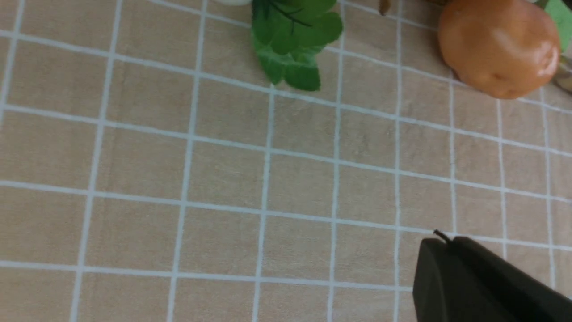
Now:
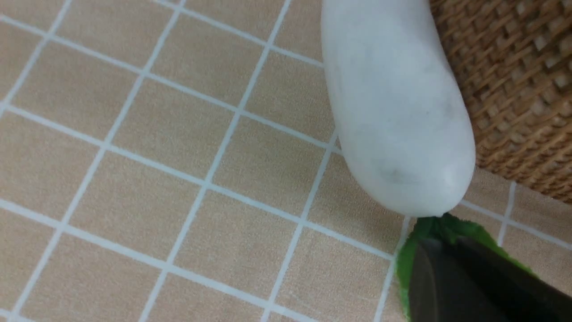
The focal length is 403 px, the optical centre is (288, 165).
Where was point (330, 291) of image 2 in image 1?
[158, 40]
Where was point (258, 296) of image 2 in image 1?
[101, 49]
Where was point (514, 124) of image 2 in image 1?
out of view
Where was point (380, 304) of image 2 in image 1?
[199, 46]
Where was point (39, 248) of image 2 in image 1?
out of view
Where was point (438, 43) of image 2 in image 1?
out of view
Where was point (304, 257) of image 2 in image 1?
[131, 18]
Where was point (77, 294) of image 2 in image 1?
out of view
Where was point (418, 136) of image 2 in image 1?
out of view
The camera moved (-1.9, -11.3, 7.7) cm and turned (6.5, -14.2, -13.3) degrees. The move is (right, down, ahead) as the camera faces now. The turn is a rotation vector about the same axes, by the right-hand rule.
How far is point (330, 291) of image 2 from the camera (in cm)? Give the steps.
In image 1: (158, 40)
Lens distortion: small
Without the rotation = (158, 40) rotated by (-6.5, 14.2, 13.3) degrees = (288, 79)
Shift in y = 79 - 291 = -212 px
Pixels from centre = 79 - 165 = -86 px
Depth = (focal length × move down - pixels from centre × move ahead) / shift = (403 × (-11.3) - (-86) × 7.7) / (-212) = (-4553.9 - (-662.2)) / (-212) = -3891.7 / (-212) = 18.4 cm
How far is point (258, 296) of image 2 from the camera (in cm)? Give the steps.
In image 1: (101, 49)
Lens distortion: small
Without the rotation = (101, 49) rotated by (-6.5, 14.2, 13.3) degrees = (237, 78)
Shift in y = 78 - 296 = -218 px
Pixels from centre = 78 - 165 = -87 px
Depth = (focal length × move down - pixels from centre × move ahead) / shift = (403 × (-11.3) - (-87) × 7.7) / (-218) = (-4553.9 - (-669.9)) / (-218) = -3884 / (-218) = 17.8 cm
